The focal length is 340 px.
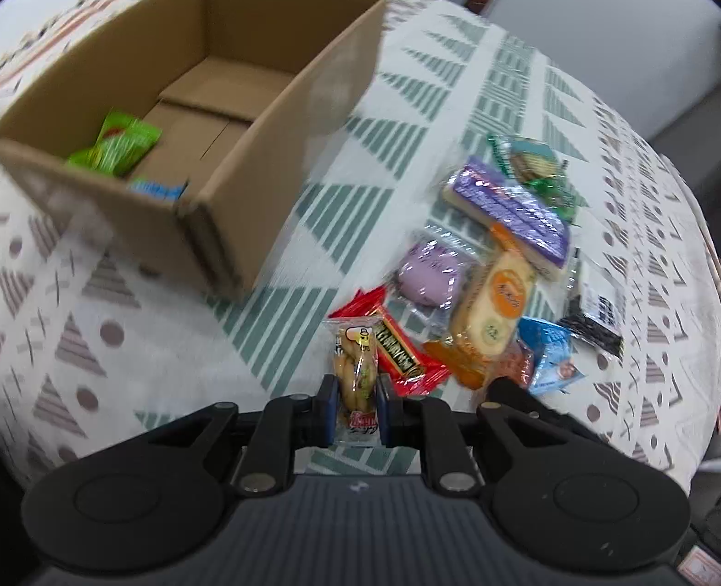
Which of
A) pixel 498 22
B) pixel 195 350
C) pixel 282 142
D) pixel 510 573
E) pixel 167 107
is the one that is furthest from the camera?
pixel 498 22

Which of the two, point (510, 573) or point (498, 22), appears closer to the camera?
point (510, 573)

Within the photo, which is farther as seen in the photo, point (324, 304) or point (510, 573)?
point (324, 304)

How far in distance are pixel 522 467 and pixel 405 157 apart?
0.225 m

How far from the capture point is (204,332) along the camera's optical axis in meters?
0.168

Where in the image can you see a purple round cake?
(428, 277)

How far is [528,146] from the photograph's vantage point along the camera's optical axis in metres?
0.258

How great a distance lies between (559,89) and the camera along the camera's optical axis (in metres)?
0.363

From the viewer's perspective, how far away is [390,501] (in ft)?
0.177

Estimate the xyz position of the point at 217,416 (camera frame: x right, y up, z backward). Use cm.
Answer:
(-3.9, -3.4, -8.4)

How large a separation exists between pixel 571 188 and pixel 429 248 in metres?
0.213

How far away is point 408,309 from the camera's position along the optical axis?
0.646ft

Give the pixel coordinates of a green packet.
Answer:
(118,148)

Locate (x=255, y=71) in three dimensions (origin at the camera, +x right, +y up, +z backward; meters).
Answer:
(-0.084, 0.179, -0.224)

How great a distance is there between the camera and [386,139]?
239mm

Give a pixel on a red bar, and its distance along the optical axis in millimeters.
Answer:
[398,348], 176 millimeters

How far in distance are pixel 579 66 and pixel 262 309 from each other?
5.091ft

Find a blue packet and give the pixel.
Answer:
(157, 190)

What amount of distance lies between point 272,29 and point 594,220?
0.339 metres

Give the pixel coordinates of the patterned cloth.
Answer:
(132, 343)

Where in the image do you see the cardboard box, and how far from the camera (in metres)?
(251,128), 0.094 metres

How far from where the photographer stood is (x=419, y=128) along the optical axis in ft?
0.830

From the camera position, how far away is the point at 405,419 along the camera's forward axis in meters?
0.097
